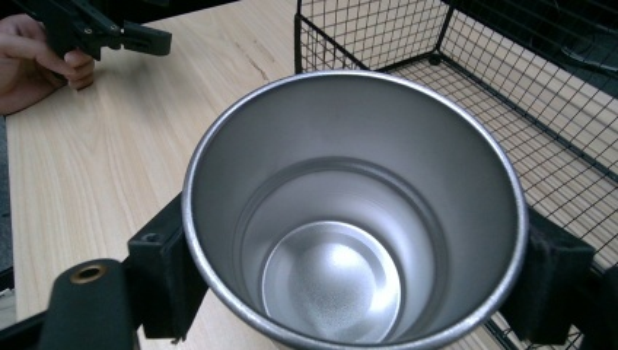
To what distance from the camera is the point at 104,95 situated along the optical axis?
1.158 feet

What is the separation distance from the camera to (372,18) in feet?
1.56

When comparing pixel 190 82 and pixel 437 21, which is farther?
pixel 437 21

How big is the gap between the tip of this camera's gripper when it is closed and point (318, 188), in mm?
6

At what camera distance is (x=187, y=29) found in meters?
0.44

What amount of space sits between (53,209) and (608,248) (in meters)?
0.46

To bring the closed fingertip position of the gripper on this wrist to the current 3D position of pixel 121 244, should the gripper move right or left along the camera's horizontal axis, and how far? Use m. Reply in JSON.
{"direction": "left", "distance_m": 0.155}

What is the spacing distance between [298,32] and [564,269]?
277 mm

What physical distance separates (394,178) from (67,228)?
27.2cm

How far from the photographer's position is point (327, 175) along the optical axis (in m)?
0.11

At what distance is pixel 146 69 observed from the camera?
1.263 ft

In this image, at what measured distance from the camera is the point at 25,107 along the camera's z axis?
335mm

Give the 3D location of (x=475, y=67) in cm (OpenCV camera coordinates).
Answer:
(20.9, -13.3, 39.3)

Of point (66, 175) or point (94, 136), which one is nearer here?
point (66, 175)

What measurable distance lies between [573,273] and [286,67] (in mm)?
375

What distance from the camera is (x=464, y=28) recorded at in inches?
18.14

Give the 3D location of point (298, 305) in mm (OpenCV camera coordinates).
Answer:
(-3, 43, 104)

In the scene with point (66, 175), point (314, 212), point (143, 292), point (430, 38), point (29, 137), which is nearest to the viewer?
point (143, 292)

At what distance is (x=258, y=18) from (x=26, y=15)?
0.893ft

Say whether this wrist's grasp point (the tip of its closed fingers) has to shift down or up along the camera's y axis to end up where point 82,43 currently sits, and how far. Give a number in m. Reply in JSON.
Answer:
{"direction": "up", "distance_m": 0.119}

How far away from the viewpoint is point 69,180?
28.3cm

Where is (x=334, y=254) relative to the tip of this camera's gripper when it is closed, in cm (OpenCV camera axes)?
(0.1, 2.3, 0.5)

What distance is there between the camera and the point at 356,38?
1.443 feet

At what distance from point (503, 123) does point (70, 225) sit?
16.63 inches

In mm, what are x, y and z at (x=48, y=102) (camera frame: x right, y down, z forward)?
(-284, -79, 343)

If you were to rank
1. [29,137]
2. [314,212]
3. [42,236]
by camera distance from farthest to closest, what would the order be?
[29,137], [42,236], [314,212]

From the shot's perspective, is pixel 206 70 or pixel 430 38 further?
pixel 430 38
